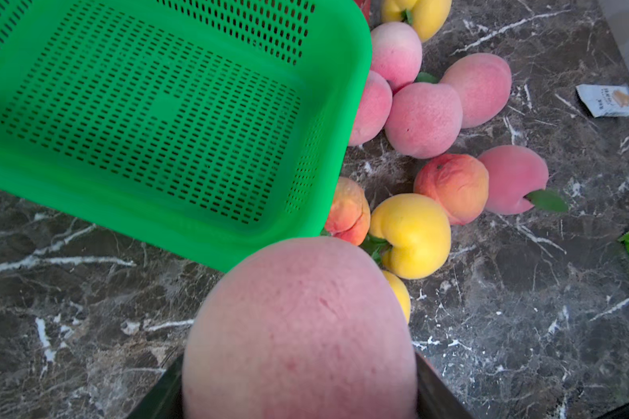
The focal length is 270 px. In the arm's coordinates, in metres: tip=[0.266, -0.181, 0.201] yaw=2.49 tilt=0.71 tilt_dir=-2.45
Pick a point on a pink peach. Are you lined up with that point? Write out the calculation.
Pink peach: pixel (298, 338)
Where the gripper would land if lowered straight down: (296, 364)
Error right in the picture ≈ -0.005 m
Error up in the picture ≈ 0.014 m
Picture right, in the arm's axes = (cos(yaw), sin(yaw)) = (cos(2.49), sin(2.49)) = (-0.795, 0.606)
Picture up, in the arm's axes = (-sin(yaw), cos(yaw)) = (-0.606, -0.795)
Move = error right × picture right + error up × picture up = -0.005 × (-0.795, 0.606) + 0.014 × (-0.606, -0.795) = (-0.005, -0.014) m
New position = tip + move = (0.266, -0.181) + (-0.005, -0.014) = (0.261, -0.195) m
Length of the move = √((-0.005)² + (-0.014)²) = 0.015 m
Lined up (within 0.02 m)? 0.015 < 0.02, so yes
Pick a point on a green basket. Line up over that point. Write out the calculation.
Green basket: pixel (348, 99)
Where the gripper would land if lowered straight down: (296, 364)
Error right in the picture ≈ 0.065 m
Error up in the picture ≈ 0.170 m
Picture right, in the arm's axes = (cos(yaw), sin(yaw)) = (cos(2.49), sin(2.49)) = (-0.795, 0.606)
Picture up, in the arm's axes = (-sin(yaw), cos(yaw)) = (-0.606, -0.795)
Move = error right × picture right + error up × picture up = 0.065 × (-0.795, 0.606) + 0.170 × (-0.606, -0.795) = (-0.155, -0.096) m
New position = tip + move = (0.266, -0.181) + (-0.155, -0.096) = (0.111, -0.277) m
Length of the move = √((-0.155)² + (-0.096)²) = 0.182 m
Lined up already (within 0.02 m)? 0.182 ≥ 0.02, so no
